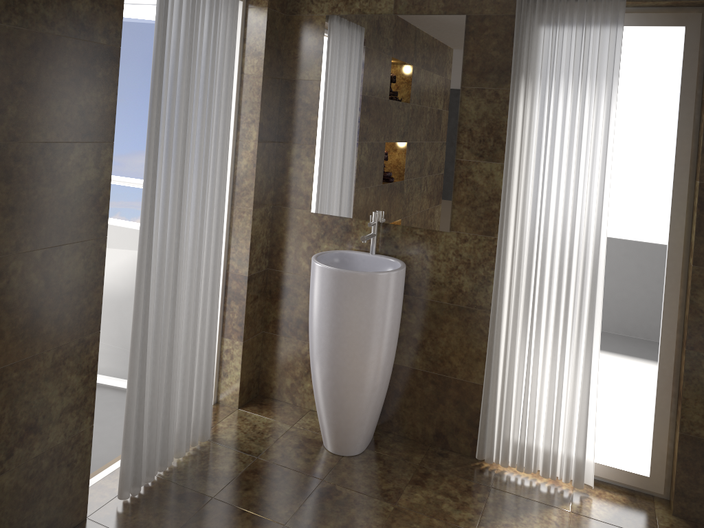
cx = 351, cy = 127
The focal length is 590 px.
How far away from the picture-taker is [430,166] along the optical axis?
2.98 metres

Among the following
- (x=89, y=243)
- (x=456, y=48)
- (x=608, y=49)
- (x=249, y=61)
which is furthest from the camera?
(x=249, y=61)

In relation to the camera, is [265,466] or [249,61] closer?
[265,466]

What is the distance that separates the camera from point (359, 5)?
10.4ft

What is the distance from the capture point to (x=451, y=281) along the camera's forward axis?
9.62 feet

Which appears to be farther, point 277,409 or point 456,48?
point 277,409

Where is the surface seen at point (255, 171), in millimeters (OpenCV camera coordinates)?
(-513, 235, 3157)

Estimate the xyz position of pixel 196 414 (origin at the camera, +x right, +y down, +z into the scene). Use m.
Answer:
(-0.72, 1.33, 2.75)

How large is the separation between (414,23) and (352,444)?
2055 millimetres

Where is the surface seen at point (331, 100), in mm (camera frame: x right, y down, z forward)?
(-109, -147, 3204)

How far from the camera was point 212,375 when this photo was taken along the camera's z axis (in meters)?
2.82

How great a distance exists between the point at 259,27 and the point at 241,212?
3.26 ft

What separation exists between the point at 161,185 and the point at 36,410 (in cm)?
89

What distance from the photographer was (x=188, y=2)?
2493mm

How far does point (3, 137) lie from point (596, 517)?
2.71m

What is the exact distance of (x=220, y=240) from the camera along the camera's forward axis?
2815 mm

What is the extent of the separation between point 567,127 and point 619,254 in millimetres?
2778

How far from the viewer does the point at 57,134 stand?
6.58 feet

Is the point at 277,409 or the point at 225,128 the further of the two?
the point at 277,409

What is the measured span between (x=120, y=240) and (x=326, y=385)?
4.73ft

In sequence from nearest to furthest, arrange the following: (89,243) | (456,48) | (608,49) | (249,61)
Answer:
(89,243) → (608,49) → (456,48) → (249,61)

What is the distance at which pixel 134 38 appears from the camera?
10.9ft

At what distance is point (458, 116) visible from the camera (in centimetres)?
293
